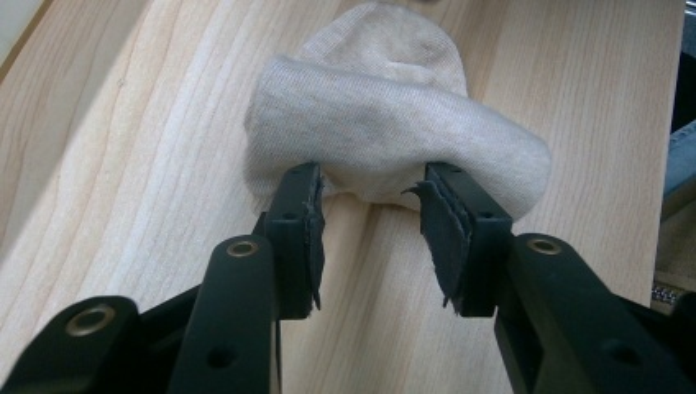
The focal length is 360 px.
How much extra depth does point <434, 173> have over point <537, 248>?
Around 0.025 m.
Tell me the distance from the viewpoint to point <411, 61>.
Around 0.148 m.
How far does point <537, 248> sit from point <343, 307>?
Around 0.079 m.
